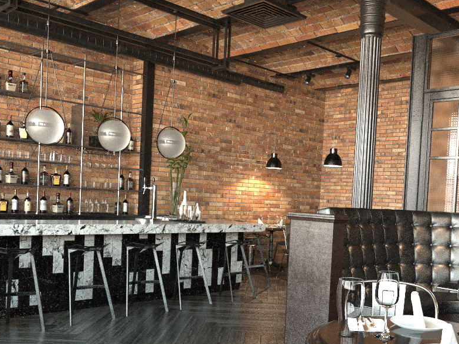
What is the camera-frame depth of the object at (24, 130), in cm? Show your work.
Opposite edges: (21, 122), (25, 139)
True span across the view ≈ 22.0 cm
Apparent span = sqrt((25 - 21)^2 + (139 - 122)^2) = 17 px
Focal length ≈ 520 px
Distance = focal length * true span / apparent span = 520 * 22.0 / 17 = 672.9 cm
